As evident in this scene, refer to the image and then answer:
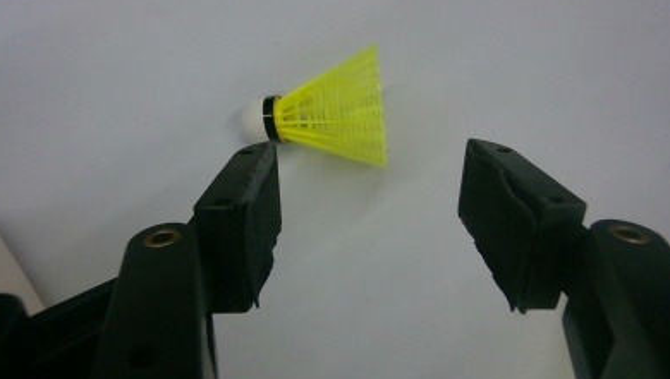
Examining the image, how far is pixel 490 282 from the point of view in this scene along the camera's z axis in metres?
0.215

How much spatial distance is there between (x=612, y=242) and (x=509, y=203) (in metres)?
0.021

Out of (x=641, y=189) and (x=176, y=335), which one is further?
(x=641, y=189)

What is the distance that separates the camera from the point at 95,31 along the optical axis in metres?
0.230

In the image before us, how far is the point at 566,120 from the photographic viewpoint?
0.246m

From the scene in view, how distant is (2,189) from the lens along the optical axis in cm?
20.3

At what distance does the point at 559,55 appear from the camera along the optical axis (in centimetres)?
25.9

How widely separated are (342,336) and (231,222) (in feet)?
0.484

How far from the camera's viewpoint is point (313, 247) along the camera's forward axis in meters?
0.211

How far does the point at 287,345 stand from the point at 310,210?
2.89 inches

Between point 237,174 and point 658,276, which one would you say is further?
point 237,174

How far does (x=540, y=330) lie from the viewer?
0.211 m

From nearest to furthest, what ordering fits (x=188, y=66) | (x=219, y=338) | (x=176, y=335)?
(x=176, y=335), (x=219, y=338), (x=188, y=66)

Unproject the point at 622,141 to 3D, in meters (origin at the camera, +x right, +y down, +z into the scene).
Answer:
(0.196, -0.033, 0.246)

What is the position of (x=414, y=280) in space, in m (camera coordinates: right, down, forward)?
(0.046, 0.052, 0.212)

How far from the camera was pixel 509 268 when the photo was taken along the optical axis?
3.25 inches

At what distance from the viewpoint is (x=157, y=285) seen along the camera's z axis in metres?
0.063

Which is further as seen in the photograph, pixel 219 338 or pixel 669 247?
pixel 219 338

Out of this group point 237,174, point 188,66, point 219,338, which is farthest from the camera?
point 188,66

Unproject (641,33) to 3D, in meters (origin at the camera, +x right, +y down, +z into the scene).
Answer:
(0.232, -0.118, 0.272)

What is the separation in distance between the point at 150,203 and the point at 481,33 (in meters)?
0.242

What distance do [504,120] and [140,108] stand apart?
0.227m

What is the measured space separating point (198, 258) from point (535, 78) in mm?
261
